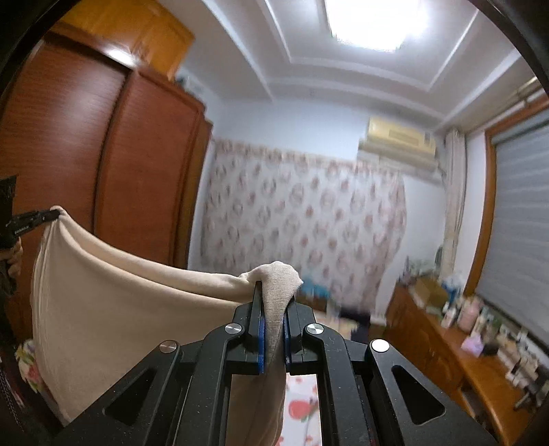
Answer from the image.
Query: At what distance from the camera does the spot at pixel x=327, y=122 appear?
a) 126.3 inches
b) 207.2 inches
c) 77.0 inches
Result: c) 77.0 inches
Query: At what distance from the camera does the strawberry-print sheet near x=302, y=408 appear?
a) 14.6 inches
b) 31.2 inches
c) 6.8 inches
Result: a) 14.6 inches
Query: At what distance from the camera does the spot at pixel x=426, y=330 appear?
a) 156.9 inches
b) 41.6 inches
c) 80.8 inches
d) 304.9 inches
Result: b) 41.6 inches
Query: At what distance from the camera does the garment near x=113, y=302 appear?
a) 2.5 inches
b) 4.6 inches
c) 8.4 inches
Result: b) 4.6 inches
